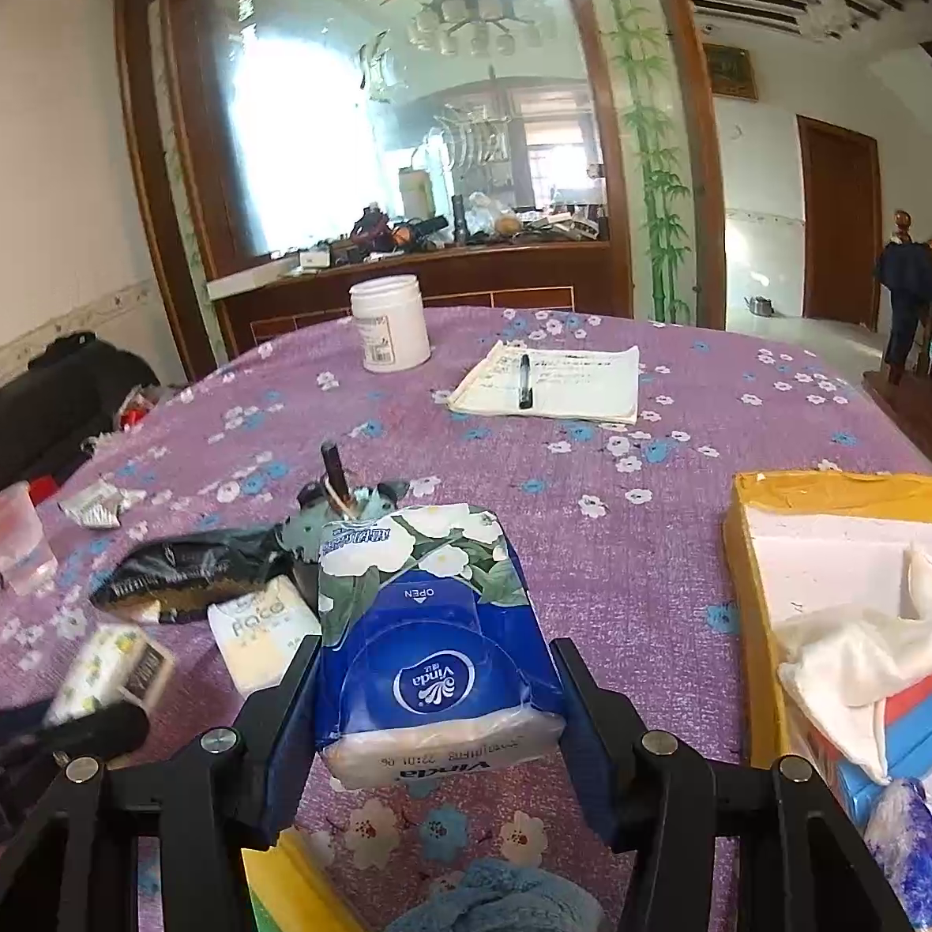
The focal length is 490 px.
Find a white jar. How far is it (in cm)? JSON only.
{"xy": [386, 307], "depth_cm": 51.9}
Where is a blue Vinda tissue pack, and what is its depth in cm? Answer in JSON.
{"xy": [439, 678], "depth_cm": 10.0}
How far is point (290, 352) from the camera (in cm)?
66.3
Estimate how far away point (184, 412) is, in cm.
56.5
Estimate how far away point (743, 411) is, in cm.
37.2
